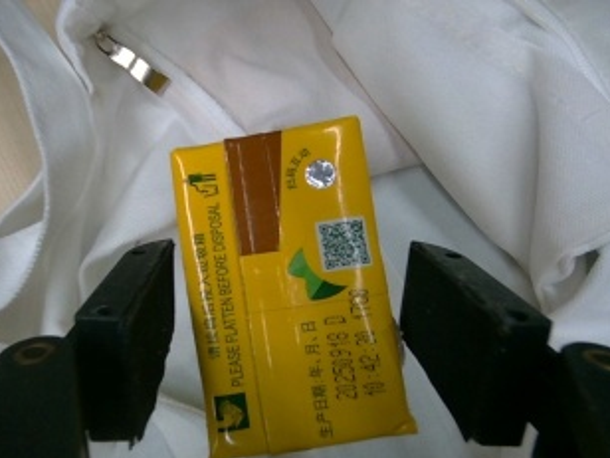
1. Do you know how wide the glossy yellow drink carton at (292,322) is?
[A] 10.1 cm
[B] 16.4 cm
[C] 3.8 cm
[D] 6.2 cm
C
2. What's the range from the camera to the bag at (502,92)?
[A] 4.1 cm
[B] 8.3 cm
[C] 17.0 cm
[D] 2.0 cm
C
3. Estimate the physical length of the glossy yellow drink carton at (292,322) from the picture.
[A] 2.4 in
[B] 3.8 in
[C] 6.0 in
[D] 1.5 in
A
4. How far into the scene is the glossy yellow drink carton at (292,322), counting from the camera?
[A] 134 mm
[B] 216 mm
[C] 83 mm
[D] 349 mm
C
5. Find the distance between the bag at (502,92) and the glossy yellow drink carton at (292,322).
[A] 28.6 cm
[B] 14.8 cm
B
